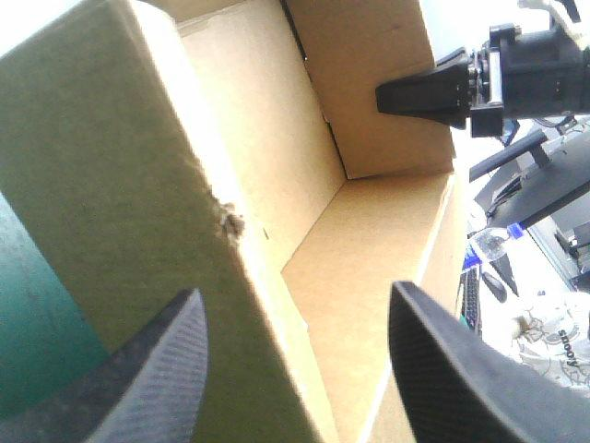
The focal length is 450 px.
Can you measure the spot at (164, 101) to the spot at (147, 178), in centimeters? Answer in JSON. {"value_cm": 2.2}
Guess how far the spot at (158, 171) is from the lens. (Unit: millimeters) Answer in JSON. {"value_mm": 117}
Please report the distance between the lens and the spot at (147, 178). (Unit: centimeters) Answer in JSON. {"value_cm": 11.9}
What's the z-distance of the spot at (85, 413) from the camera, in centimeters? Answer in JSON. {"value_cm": 6.7}
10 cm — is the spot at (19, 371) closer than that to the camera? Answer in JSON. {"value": false}
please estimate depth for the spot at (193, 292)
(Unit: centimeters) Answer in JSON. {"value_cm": 11.3}
